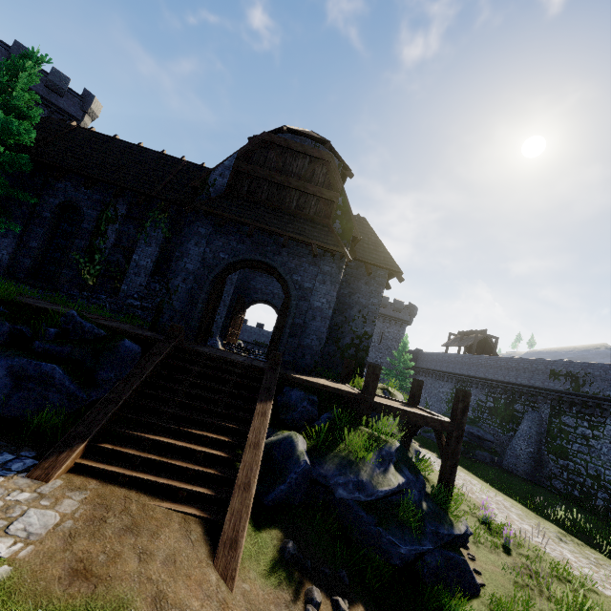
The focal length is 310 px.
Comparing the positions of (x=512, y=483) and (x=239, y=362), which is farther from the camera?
(x=512, y=483)

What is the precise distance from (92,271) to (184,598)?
14.0m

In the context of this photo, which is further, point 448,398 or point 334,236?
point 448,398

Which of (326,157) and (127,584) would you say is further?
(326,157)

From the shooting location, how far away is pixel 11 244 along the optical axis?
1366 centimetres

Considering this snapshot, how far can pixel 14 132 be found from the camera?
11625 millimetres

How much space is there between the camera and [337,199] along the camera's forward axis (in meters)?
12.6

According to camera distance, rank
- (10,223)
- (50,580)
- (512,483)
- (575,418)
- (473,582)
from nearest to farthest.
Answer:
(50,580), (473,582), (10,223), (512,483), (575,418)

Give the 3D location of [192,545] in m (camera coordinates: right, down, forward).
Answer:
(-1.61, 3.41, 4.34)

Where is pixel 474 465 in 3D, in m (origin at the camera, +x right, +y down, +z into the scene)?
(13.65, 12.96, 24.75)

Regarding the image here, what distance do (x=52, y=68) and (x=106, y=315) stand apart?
94.2ft

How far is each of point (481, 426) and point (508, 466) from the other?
442 centimetres

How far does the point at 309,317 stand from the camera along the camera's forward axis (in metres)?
11.9

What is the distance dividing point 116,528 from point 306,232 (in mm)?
10011

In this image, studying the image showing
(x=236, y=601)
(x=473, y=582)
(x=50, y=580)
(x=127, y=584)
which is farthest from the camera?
(x=473, y=582)

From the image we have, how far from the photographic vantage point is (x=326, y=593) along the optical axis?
504cm

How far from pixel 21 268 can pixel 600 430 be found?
3662 cm

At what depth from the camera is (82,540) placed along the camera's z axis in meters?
3.80

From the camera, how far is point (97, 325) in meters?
7.86

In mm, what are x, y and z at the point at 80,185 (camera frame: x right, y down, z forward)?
(-10677, -5690, 14508)

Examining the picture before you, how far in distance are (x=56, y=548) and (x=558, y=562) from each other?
48.5ft

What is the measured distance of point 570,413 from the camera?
2441 centimetres

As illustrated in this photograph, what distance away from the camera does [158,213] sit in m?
14.5
